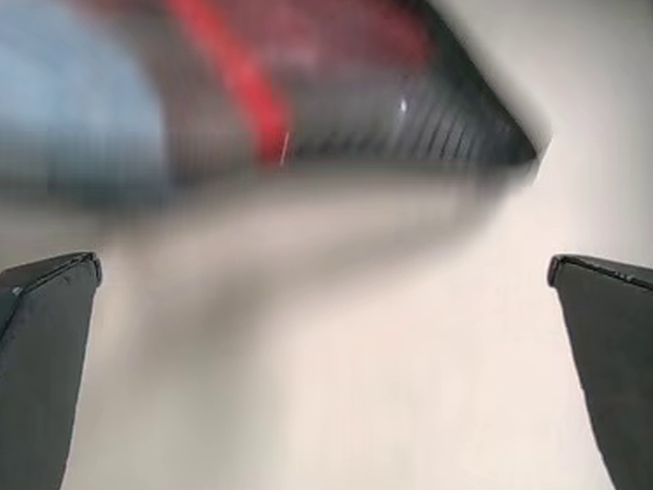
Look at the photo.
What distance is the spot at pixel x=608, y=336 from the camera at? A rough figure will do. 9 cm
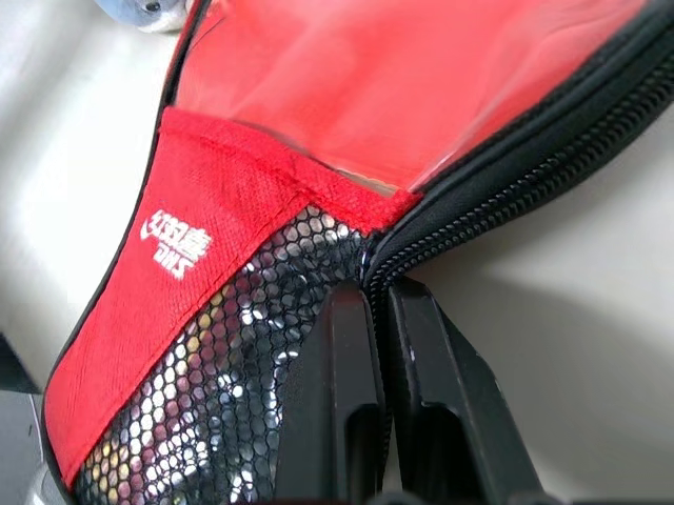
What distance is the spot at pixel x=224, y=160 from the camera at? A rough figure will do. 12 cm
